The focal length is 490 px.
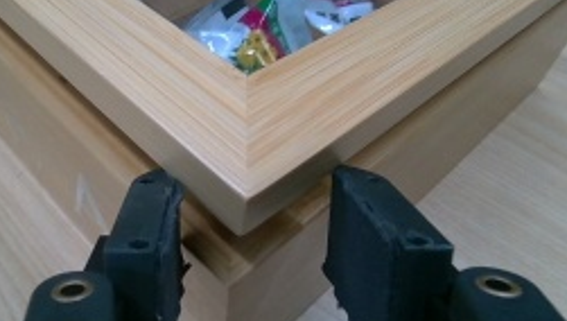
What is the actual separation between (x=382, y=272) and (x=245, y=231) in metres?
0.025

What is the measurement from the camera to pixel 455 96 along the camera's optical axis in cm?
15.3

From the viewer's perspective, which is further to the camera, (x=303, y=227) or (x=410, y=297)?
(x=303, y=227)

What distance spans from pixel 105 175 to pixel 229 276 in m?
0.046

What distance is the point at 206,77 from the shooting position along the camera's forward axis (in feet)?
0.324

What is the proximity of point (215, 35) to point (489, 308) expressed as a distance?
125 millimetres

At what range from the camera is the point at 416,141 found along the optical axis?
0.147 m

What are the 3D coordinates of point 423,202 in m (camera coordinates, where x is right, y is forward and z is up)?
(0.059, 0.219, -0.018)

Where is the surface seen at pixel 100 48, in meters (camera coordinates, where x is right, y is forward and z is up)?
(-0.039, 0.101, 0.024)

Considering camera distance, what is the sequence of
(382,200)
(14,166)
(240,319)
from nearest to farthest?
(382,200)
(240,319)
(14,166)

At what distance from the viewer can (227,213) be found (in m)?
0.088

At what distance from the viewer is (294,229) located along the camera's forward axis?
0.098 m

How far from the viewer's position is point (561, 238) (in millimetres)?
216

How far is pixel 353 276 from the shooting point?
0.283ft

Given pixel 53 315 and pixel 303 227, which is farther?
pixel 303 227

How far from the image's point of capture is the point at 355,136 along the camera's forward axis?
0.330ft

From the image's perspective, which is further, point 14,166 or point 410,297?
point 14,166

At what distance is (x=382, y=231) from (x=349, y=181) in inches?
0.66

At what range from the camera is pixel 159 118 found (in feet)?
0.293

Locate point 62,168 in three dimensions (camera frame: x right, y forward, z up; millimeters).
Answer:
(-75, 158, -3)

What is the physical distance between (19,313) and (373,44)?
146 millimetres

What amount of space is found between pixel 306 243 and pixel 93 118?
0.062m

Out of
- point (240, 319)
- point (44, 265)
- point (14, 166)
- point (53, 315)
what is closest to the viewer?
point (53, 315)
